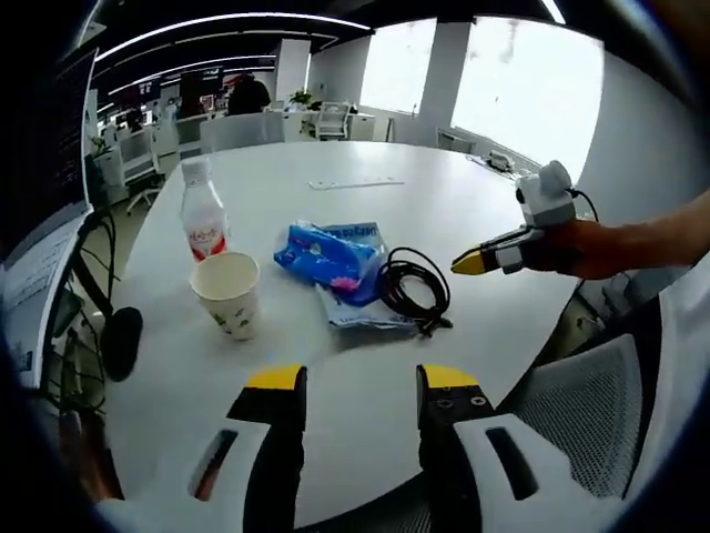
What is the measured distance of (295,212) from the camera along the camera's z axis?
452mm

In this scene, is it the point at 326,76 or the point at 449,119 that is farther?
the point at 326,76

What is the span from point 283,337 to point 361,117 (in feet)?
11.758

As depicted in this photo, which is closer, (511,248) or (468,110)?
(511,248)

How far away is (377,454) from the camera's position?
15.8 cm

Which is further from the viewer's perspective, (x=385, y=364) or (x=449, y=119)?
(x=449, y=119)

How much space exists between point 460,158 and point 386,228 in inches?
48.29

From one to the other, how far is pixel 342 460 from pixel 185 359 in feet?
0.633

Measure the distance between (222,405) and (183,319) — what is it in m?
0.127

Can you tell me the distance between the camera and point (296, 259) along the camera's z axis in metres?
0.313

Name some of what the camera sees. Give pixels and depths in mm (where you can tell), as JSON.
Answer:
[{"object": "blue packet", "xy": [330, 253], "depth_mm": 319}, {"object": "coiled black cable", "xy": [414, 291]}, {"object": "round white table", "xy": [333, 144], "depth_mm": 987}, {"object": "flat clear-and-blue wrapper", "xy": [361, 313]}]

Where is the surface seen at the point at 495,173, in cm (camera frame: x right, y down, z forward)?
(83.6, -56.9, 122.5)

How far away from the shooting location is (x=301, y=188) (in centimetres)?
55.0

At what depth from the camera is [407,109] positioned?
309.1 centimetres

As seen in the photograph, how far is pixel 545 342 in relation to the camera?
0.276 m

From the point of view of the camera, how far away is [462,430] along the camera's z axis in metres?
0.056

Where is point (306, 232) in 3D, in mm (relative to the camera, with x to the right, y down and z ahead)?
(-79, -45, 322)

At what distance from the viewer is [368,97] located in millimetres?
3690
